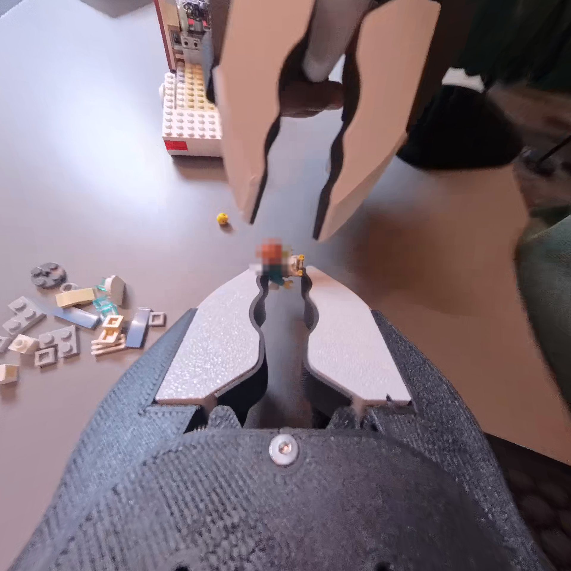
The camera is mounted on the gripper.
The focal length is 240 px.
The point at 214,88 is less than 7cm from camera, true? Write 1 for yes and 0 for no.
0
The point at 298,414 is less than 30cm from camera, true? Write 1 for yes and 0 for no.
1
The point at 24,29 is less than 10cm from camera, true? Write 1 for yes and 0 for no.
0
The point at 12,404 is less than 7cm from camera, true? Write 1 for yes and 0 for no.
0
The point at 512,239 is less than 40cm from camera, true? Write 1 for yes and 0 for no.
1
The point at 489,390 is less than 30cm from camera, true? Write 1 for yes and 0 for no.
1
